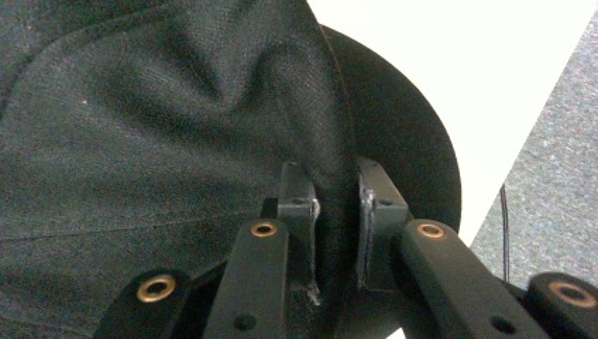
Depth to pixel column 167, row 276, please. 63 mm
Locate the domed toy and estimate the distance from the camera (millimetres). not found
Guess how far pixel column 557, row 123 is from the lens. 844 mm
Do you have the cap in sight? Return a boolean. true
